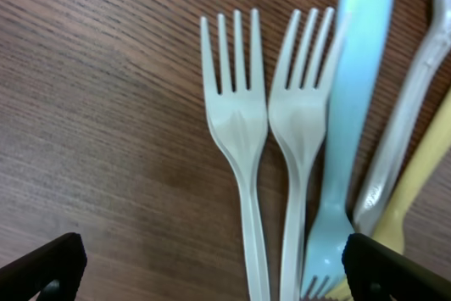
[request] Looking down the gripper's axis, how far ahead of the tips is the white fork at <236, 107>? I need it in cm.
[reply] 4.9 centimetres
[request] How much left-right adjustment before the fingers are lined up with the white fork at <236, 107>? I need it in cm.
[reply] 0.9 centimetres to the right
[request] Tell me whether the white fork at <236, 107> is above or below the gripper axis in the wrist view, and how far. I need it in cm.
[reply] 3.4 centimetres up
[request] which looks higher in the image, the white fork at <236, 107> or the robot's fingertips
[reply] the white fork at <236, 107>
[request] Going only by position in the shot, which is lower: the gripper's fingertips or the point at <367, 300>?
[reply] the point at <367, 300>
